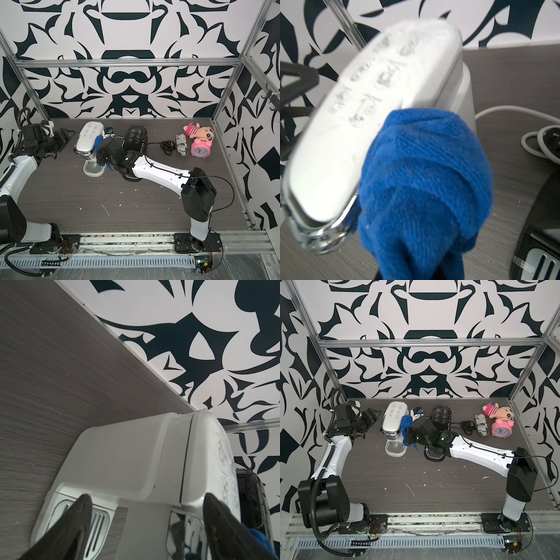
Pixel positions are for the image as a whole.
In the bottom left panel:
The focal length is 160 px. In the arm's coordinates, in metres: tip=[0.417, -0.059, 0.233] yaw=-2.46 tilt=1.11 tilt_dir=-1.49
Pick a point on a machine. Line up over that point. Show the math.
Machine: at (133, 461)
Going straight down, the gripper lands at: (34, 489)
Error right in the picture ≈ 0.042 m
Error up in the picture ≈ 0.029 m
Picture right, in the arm's axes = (cos(yaw), sin(yaw)) = (cos(-2.46), sin(-2.46)) = (-0.777, -0.630)
Picture up, in the arm's axes = (-sin(yaw), cos(yaw)) = (0.630, -0.777)
Move = error right × picture right + error up × picture up = 0.042 × (-0.777, -0.630) + 0.029 × (0.630, -0.777) = (-0.014, -0.049) m
Goal = tip + move = (0.417, -0.059) + (-0.014, -0.049) = (0.403, -0.108) m
Distance to move = √((-0.014)² + (-0.049)²) = 0.051 m
Lined up before the move (within 0.02 m)? 0.051 ≥ 0.02, so no
